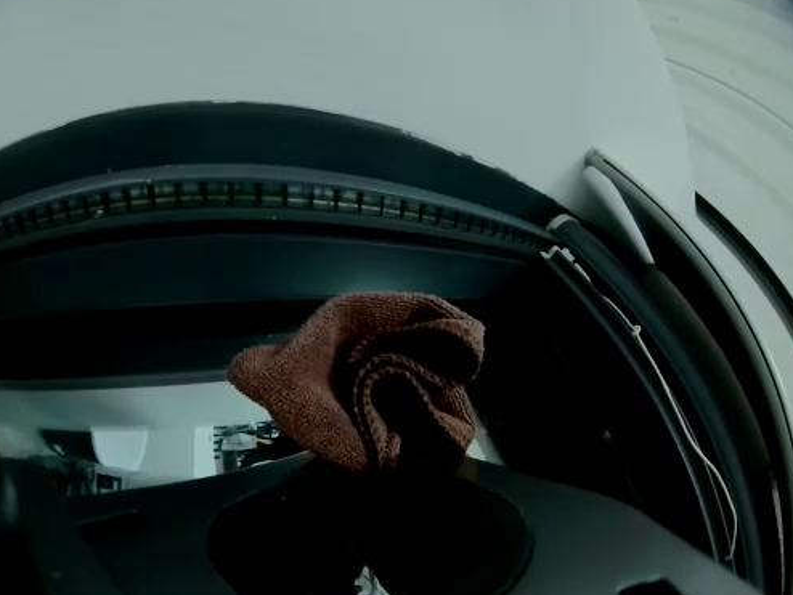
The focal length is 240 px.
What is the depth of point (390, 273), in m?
0.189
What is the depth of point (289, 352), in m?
0.083
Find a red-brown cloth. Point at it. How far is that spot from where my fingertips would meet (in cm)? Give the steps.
Where the fingertips would meet: at (364, 443), depth ≈ 10.7 cm
Red-brown cloth: at (368, 380), depth ≈ 8.6 cm
Ahead = object depth − fingertip depth = 8.6 − 10.7 = -2.1 cm
Right of the fingertips ≈ 0.3 cm
Down from the fingertips ≈ -3.5 cm
Straight-line distance = √(ahead² + right² + down²) = √((-2.1)² + 0.3² + (-3.5)²) = 4.1 cm
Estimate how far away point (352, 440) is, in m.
0.082
